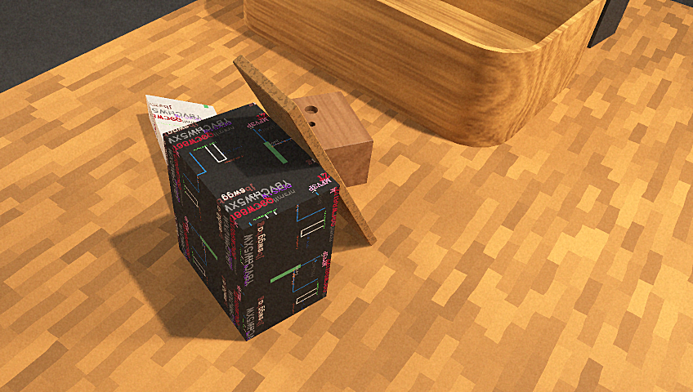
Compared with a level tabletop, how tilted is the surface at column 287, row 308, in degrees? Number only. 90
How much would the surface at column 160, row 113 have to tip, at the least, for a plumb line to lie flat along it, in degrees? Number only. 67
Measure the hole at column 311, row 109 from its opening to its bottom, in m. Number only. 0.005
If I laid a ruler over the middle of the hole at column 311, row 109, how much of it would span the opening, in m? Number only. 0.010
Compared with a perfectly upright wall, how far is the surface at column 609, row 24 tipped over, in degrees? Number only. 0
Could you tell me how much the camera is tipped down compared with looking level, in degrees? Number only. 44
